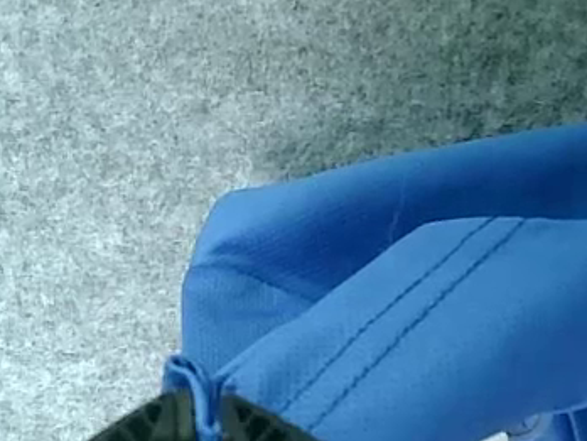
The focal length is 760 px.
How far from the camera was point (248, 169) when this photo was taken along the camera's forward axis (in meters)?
0.23

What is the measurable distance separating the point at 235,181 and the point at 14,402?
108mm

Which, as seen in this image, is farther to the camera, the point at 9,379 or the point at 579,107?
the point at 9,379

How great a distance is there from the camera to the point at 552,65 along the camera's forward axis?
219 millimetres

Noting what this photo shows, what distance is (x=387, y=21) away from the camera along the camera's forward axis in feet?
0.72

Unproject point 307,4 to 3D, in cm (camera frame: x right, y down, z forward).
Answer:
(0.4, -6.1, 22.1)

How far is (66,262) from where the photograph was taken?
0.24 meters

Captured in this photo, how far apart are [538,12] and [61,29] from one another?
5.34 inches

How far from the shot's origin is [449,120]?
0.732ft

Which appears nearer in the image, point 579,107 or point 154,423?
point 154,423

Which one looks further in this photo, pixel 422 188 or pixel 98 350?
pixel 98 350

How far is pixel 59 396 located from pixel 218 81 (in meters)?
0.12

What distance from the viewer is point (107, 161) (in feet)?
0.77

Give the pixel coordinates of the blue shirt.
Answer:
(452, 313)

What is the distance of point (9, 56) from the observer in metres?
0.23

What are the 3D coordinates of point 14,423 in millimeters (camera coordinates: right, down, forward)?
(-95, 69, 251)

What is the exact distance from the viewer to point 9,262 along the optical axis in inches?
9.52

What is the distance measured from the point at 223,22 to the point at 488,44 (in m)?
0.07
